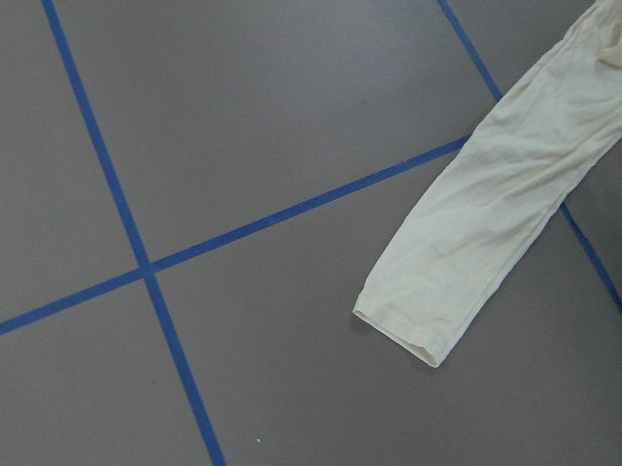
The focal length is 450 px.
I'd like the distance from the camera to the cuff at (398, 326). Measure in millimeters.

412 millimeters.

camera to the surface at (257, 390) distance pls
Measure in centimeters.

38.9 centimeters.

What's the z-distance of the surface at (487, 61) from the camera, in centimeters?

50.2 centimeters.

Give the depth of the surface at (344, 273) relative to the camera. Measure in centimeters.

42.4 centimeters.

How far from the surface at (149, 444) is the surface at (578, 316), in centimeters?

40.7 centimeters.

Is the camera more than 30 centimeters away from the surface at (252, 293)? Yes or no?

Yes.

